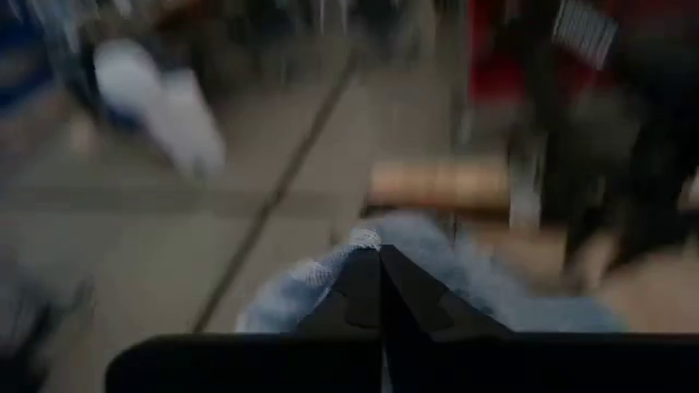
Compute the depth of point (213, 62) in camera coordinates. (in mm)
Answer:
I'd estimate 3335 millimeters.
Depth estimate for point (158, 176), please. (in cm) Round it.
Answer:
Close to 293 centimeters.
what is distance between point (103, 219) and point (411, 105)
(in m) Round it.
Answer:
~2.50 meters
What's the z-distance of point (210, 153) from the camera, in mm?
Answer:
Roughly 2434 millimeters from the viewpoint.
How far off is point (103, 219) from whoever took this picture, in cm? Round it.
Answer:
The depth is 266 centimeters.
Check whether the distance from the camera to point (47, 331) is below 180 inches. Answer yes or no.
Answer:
Yes.
